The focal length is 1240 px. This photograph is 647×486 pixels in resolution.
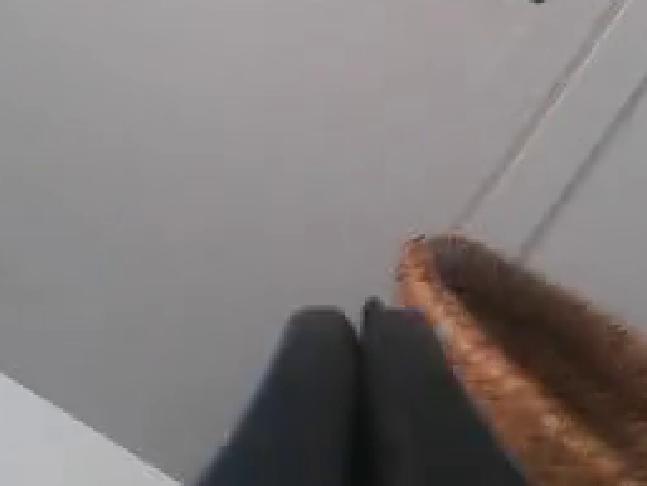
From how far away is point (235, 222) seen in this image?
1.094 metres

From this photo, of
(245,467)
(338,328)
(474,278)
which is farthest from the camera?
(474,278)

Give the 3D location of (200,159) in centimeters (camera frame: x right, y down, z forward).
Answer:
(-10.7, -7.2, 107.9)

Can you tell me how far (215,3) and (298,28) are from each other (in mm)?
75

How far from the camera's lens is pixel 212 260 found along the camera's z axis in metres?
1.099

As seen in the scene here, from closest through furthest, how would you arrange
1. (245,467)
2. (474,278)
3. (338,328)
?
(245,467)
(338,328)
(474,278)

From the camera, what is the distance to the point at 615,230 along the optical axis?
3.746 feet

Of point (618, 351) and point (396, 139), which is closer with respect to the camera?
point (618, 351)

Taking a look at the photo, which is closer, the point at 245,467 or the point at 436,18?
the point at 245,467

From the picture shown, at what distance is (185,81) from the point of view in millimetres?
1063

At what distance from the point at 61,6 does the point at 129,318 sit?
0.278 metres

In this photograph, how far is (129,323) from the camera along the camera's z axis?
1.106 metres

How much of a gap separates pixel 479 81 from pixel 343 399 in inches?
39.93

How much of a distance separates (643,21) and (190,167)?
16.83 inches

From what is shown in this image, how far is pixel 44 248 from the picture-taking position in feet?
3.554

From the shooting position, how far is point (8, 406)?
0.731 m

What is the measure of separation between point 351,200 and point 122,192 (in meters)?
0.200

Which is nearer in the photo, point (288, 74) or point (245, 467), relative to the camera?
point (245, 467)

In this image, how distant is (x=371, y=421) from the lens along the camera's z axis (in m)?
0.096

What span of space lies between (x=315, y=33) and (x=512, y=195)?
23.4 cm

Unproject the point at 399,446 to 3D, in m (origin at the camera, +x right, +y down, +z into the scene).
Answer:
(0.005, 0.014, 0.092)

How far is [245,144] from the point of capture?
1.081 metres

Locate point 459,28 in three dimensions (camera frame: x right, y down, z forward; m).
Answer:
(0.121, -0.188, 1.081)
